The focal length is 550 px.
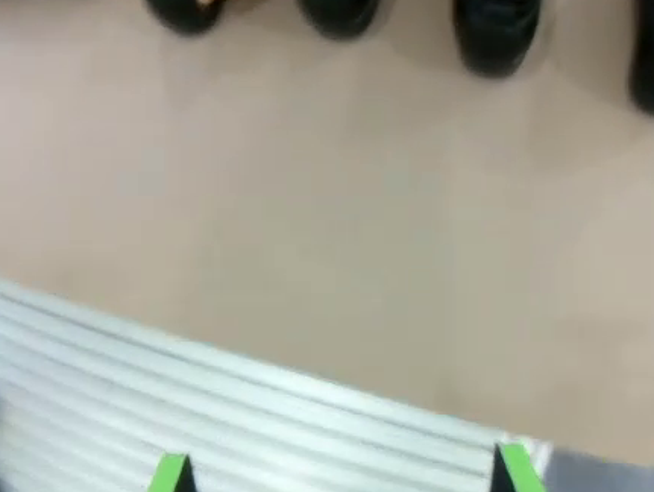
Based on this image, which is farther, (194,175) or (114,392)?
(114,392)

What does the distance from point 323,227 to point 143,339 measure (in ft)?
1.021

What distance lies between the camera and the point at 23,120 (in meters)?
0.564

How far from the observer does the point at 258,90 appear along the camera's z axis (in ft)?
1.654

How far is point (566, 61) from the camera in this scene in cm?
44.9

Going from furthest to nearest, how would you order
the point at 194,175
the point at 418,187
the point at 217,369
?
the point at 217,369 → the point at 194,175 → the point at 418,187

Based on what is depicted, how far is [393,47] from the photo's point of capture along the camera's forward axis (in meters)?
0.482

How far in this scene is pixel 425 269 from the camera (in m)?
0.456

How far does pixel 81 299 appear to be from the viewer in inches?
20.50

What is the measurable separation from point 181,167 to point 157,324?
15.0 centimetres

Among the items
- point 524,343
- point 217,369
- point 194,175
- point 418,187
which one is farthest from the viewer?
point 217,369

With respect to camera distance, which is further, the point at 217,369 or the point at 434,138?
the point at 217,369

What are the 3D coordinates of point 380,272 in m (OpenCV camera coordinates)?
(0.045, 0.022, 0.463)

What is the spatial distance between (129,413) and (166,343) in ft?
0.353

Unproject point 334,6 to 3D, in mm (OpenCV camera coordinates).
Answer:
(6, -200, 431)

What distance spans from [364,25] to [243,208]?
200 mm

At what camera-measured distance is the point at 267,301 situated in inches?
18.93

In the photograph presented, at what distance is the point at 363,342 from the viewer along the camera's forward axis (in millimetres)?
460

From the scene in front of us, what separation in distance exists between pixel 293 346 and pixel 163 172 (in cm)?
21.0

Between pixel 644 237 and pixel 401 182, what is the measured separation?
0.218m

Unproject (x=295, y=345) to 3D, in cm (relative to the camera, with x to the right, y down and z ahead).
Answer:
(-2.8, 8.6, 47.2)

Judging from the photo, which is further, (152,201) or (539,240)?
(152,201)

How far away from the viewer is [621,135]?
0.433 metres
